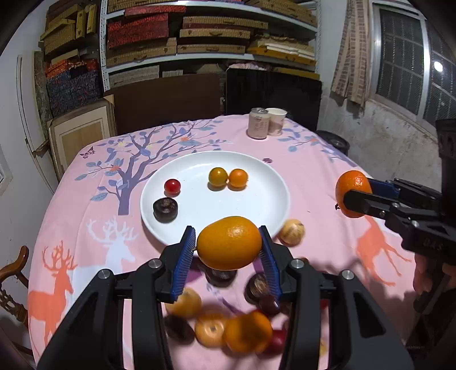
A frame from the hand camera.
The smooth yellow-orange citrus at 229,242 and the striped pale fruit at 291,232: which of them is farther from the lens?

The striped pale fruit

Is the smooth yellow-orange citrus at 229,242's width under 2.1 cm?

No

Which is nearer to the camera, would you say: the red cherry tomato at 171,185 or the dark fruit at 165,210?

The dark fruit

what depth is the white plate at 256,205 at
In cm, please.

30.8 cm

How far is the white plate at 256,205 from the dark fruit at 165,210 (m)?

0.156 m

